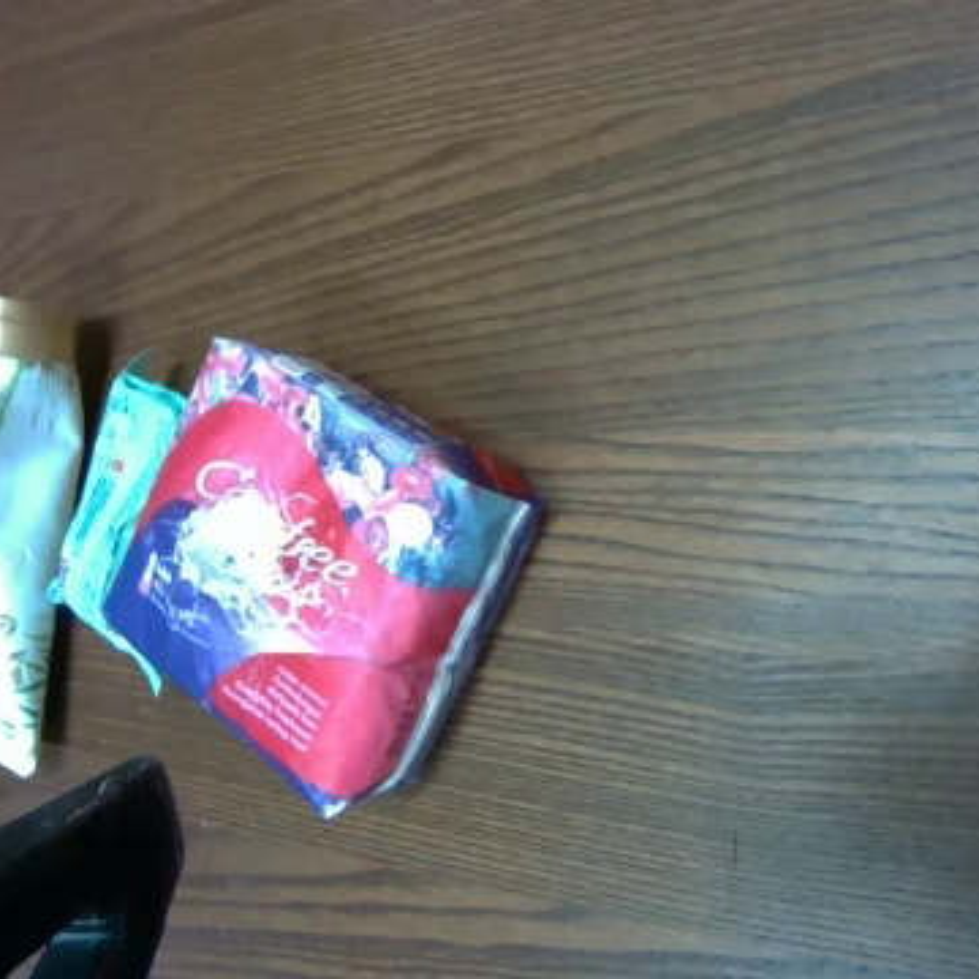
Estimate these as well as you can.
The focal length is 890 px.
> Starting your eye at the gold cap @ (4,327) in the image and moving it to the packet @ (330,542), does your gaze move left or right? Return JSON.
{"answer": "right"}
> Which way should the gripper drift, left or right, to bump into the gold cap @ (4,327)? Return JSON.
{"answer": "left"}
